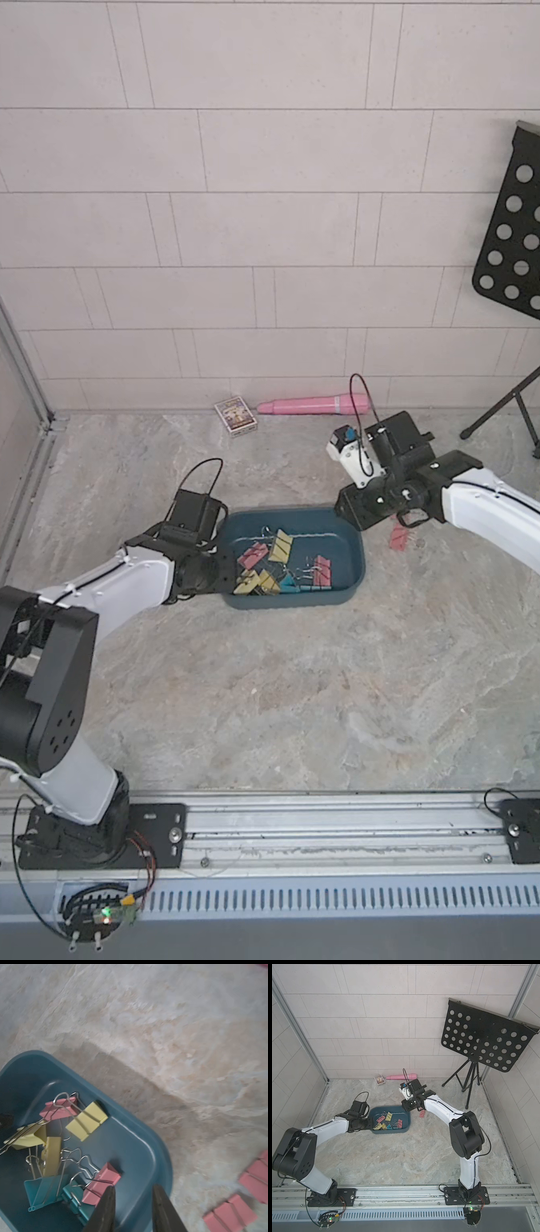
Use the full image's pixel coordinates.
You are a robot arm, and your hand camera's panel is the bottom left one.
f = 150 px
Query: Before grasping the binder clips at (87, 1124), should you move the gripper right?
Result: no
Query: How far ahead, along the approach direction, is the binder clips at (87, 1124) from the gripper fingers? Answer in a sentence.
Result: The forward distance from the fingertips along the gripper's axis to the binder clips at (87, 1124) is 11.7 centimetres.
